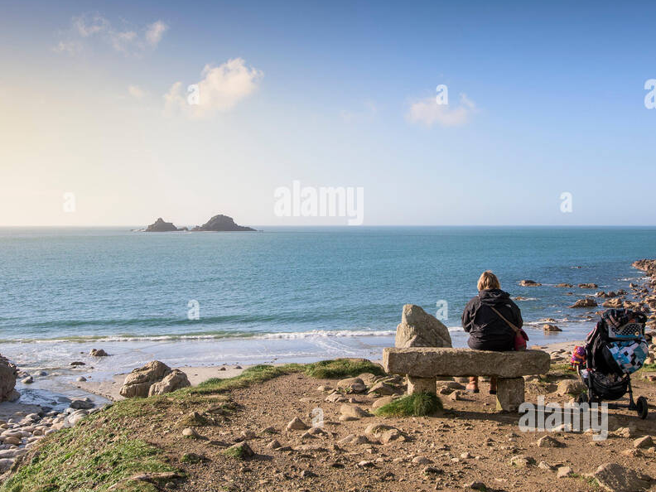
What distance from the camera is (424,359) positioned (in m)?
9.47

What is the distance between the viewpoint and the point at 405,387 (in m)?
11.2

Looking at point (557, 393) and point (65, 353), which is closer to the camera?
point (557, 393)

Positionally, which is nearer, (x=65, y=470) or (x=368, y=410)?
(x=65, y=470)

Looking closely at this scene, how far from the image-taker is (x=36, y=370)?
1004 inches

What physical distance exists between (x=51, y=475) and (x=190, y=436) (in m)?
1.94

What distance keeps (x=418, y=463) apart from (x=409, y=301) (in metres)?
44.2

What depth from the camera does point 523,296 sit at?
5018 cm

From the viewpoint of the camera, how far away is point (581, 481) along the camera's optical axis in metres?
6.47

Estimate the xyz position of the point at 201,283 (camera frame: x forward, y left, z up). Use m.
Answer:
(62.80, 14.40, -4.30)

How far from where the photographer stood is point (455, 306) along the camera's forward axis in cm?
4849

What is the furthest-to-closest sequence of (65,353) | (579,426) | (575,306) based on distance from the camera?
1. (575,306)
2. (65,353)
3. (579,426)

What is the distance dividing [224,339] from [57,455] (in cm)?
2449

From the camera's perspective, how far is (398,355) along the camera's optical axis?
9.62 metres

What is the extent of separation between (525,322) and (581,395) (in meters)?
28.0

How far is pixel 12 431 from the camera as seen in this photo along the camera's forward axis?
51.8 feet

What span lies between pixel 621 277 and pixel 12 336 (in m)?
63.8

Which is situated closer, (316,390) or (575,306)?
(316,390)

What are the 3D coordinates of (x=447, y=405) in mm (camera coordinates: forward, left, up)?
(10116, -2170, -2898)

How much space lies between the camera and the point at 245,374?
13494mm

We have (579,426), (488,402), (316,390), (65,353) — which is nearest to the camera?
(579,426)

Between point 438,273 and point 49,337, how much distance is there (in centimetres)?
5276

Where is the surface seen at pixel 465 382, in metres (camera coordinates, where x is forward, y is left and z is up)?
(11.89, -2.94, -2.91)
